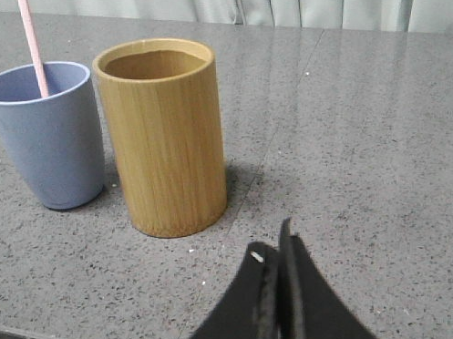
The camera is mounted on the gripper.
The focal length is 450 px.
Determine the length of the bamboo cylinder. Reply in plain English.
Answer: I'd put the bamboo cylinder at 5.9 inches.
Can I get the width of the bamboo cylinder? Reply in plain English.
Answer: roughly 3.0 inches
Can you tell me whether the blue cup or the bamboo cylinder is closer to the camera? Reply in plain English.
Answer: The bamboo cylinder, by the look of it.
